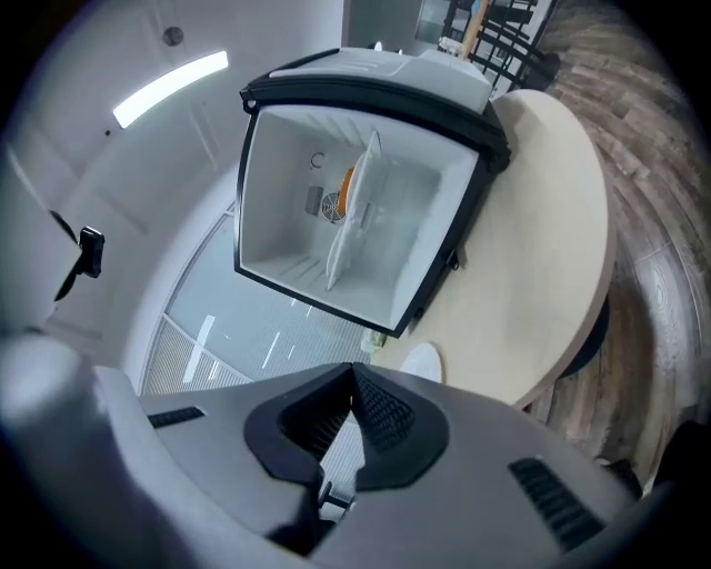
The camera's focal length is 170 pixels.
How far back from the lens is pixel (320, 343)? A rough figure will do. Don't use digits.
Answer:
One hundred six centimetres
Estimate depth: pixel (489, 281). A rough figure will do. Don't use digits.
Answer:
Nineteen centimetres
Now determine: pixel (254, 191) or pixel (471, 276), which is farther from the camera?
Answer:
Pixel (254, 191)
